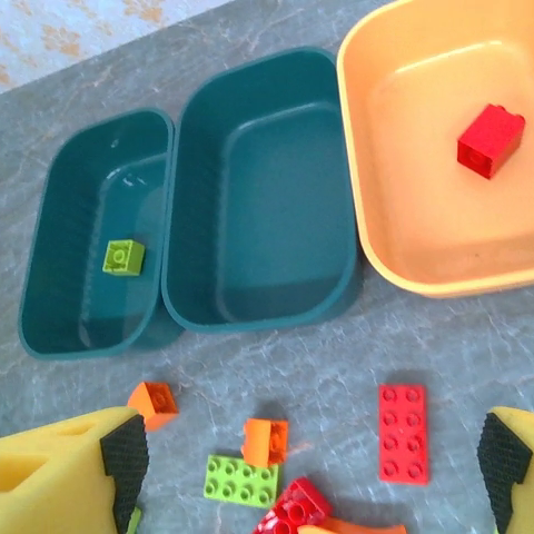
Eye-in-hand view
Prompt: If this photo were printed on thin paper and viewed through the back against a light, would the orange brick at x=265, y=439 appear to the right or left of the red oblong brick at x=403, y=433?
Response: right

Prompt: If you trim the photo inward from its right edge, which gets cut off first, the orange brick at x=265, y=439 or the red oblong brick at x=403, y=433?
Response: the red oblong brick

